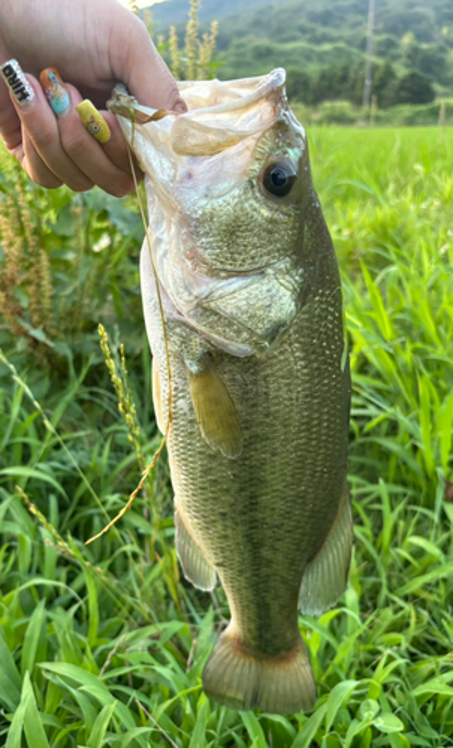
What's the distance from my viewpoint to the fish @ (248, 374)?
Its depth is about 34.6 cm.
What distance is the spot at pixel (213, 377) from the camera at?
I'd say 34.1 cm.
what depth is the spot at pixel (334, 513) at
Close to 38.7 cm.
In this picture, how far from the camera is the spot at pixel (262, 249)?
Depth: 33.7 cm.
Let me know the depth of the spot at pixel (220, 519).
The depth is 37.6 cm.
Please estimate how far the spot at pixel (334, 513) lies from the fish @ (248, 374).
About 9.9 cm, straight-line.
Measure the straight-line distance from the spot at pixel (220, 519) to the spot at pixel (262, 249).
Straight line: 14.4 cm.
